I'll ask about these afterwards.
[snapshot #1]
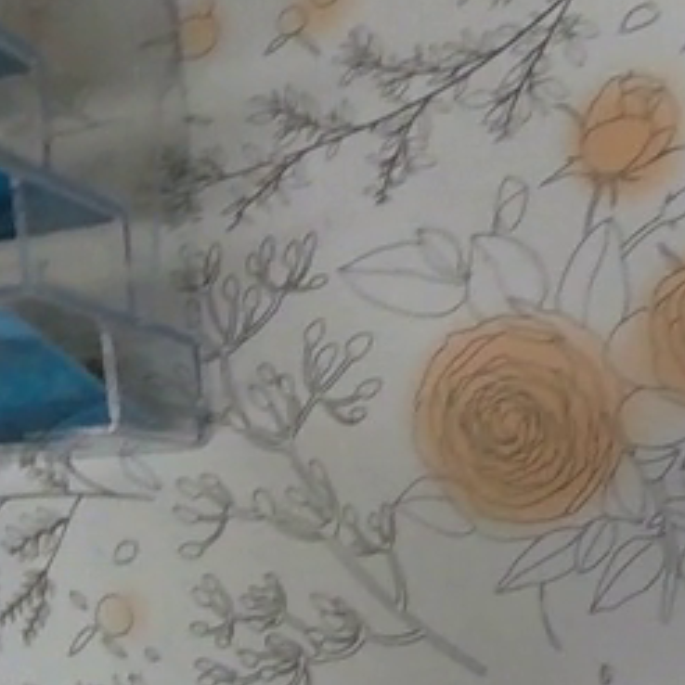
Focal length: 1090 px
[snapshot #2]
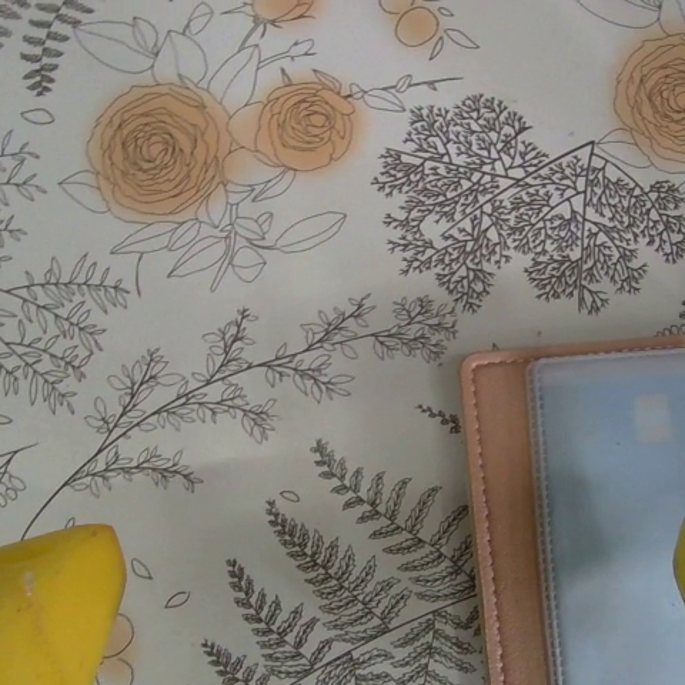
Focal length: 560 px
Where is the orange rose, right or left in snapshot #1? Right.
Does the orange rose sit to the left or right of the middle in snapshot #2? Left.
